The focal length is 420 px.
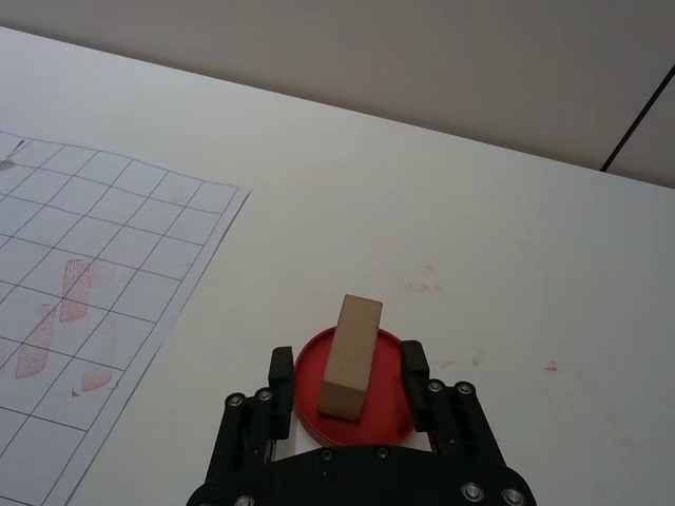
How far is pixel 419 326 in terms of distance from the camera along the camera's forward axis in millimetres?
246

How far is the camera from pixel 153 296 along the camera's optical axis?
0.242 metres

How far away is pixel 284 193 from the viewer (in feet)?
0.982

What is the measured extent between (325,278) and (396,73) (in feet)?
0.634

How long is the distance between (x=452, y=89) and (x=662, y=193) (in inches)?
7.50

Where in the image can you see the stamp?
[350,357]

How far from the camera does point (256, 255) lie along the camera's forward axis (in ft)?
0.876

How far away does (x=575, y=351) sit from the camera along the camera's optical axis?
0.246 m

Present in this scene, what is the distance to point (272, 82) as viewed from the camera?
0.376 m

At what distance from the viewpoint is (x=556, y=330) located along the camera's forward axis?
0.835 feet

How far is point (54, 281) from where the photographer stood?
241 mm

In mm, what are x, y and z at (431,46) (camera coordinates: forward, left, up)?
(320, -75, 160)

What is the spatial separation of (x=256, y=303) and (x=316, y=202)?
9.0 cm

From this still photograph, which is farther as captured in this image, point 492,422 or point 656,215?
point 656,215

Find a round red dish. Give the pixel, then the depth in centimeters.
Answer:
(389, 405), 19.3 centimeters

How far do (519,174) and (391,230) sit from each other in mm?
126

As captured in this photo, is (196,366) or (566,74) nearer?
(196,366)

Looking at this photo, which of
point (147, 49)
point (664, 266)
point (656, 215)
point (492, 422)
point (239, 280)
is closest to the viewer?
point (492, 422)

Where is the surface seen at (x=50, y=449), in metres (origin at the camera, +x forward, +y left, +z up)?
(0.185, 0.128, -0.088)
